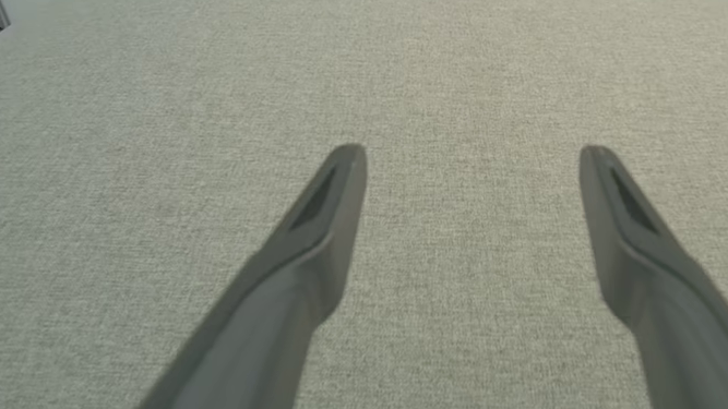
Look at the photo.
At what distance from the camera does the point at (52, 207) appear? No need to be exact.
0.24m.
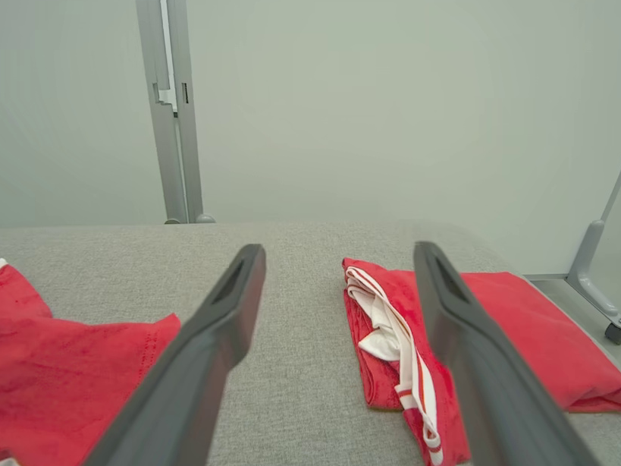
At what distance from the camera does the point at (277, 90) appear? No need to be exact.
0.65m.
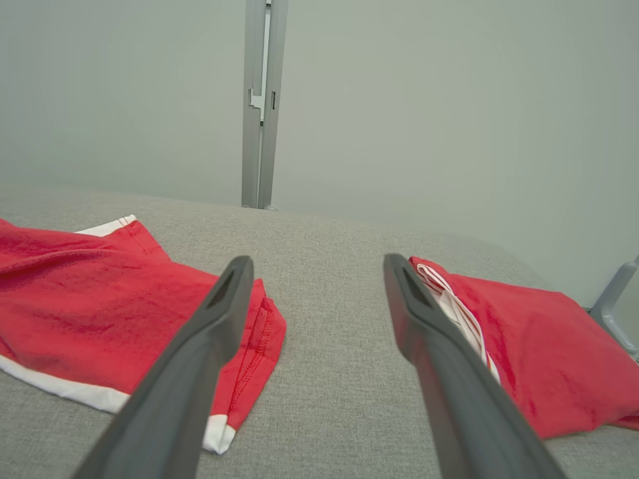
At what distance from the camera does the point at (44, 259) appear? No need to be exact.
0.22m.
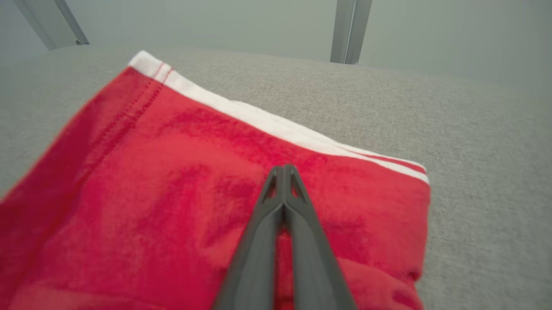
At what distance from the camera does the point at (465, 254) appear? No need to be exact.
0.10m.
